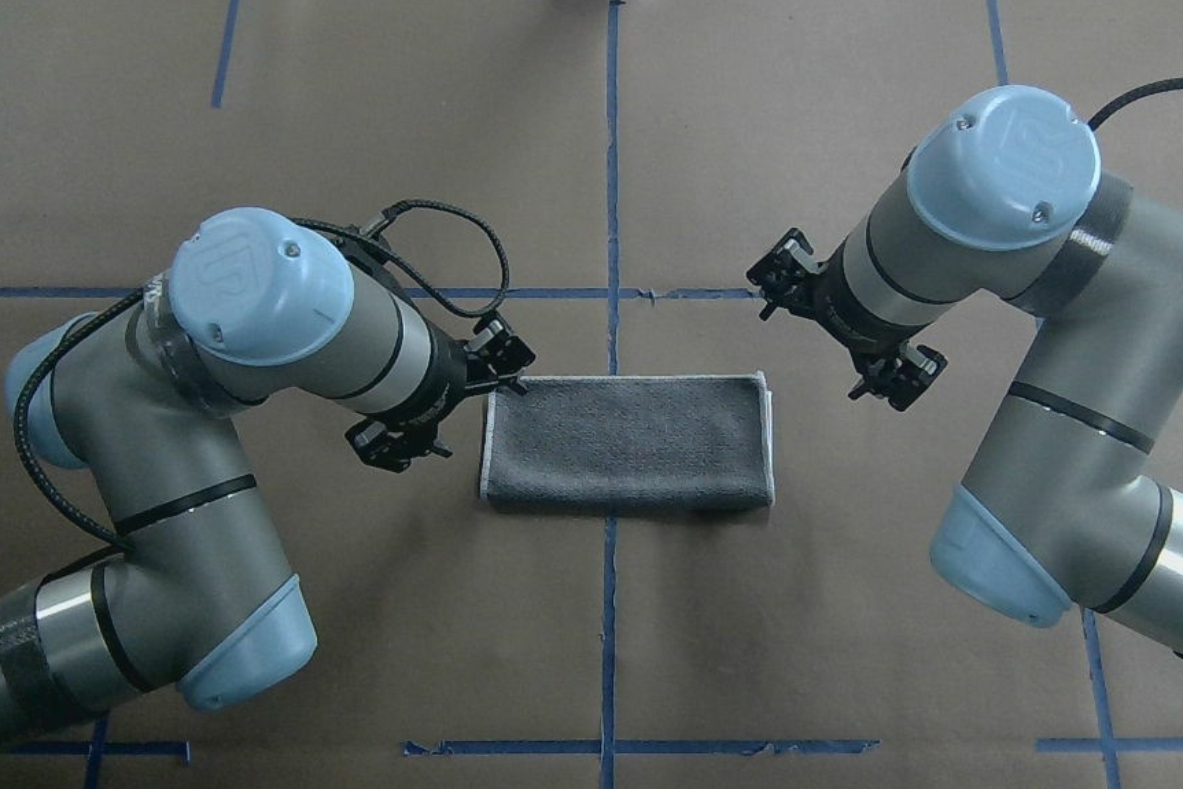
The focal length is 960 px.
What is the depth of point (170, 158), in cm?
94.3
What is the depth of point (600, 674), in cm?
78.1
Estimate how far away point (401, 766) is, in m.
0.75
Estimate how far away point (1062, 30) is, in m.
1.01
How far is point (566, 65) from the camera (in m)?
0.99
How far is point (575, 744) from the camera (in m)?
0.76
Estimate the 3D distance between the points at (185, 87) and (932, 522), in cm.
84.1
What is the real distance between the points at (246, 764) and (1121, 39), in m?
1.08
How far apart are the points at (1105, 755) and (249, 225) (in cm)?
72.9
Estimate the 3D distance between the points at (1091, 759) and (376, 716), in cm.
56.6
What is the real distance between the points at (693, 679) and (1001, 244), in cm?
45.6
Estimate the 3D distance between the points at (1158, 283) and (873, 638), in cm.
41.7
